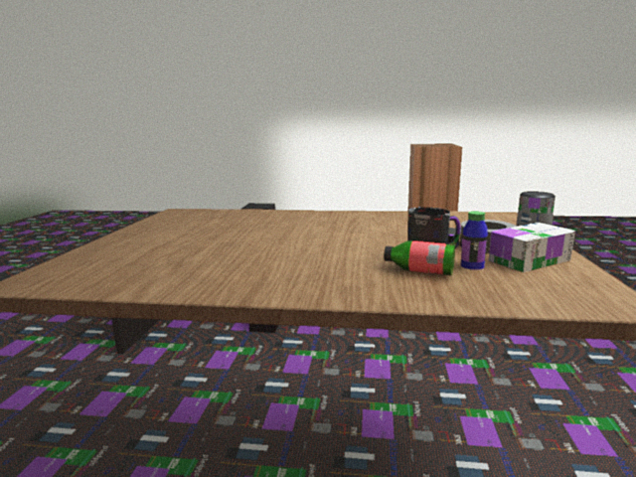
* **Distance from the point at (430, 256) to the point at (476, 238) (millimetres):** 101 mm
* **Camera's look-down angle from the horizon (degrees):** 16 degrees
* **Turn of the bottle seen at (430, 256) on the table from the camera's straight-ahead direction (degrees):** 67 degrees
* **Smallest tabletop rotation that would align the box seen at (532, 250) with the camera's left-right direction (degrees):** 27 degrees
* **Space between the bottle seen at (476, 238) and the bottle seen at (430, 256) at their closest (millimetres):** 25 mm
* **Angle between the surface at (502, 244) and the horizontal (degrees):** 90 degrees
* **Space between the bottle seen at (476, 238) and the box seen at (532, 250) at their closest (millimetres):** 29 mm
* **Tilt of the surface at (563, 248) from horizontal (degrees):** 90 degrees
